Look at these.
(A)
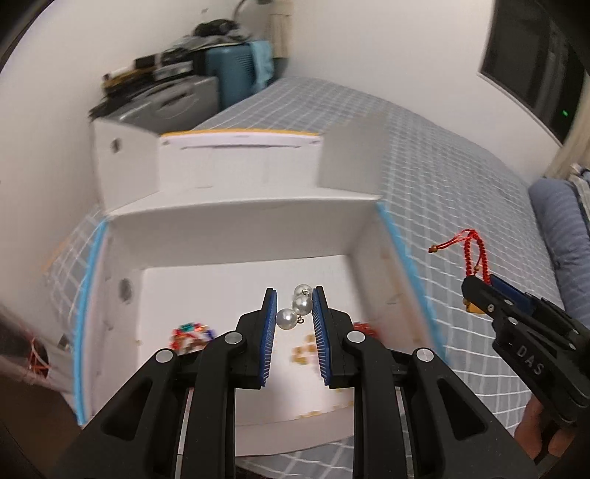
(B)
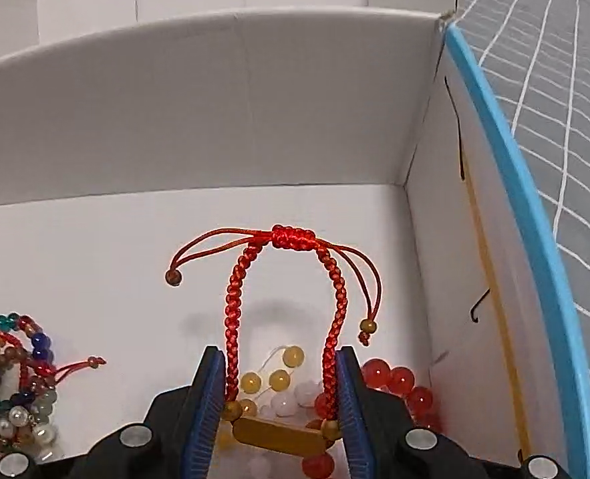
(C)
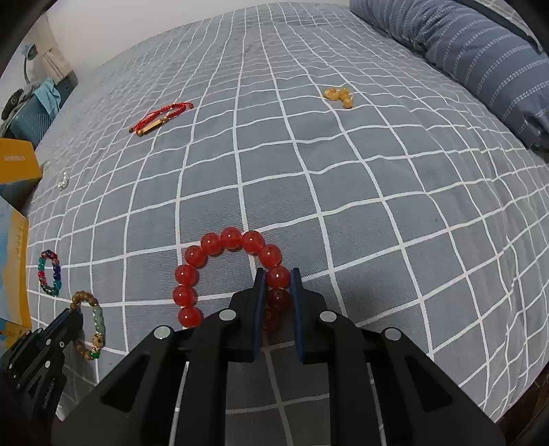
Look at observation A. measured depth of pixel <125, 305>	8.7 inches.
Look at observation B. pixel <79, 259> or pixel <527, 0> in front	Pixel <79, 259>.
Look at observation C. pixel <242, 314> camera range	3.1 inches.
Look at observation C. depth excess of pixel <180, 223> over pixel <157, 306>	1.0 inches.
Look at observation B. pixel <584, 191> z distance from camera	10.1 inches.
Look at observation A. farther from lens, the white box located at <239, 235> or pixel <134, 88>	Pixel <134, 88>.
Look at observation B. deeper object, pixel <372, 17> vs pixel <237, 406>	Pixel <372, 17>.
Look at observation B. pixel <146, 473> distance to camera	2.5 inches.
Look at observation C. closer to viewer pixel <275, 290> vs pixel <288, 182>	Pixel <275, 290>.
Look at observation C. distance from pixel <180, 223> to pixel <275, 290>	3.2 inches.
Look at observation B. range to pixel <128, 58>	6.6 inches.
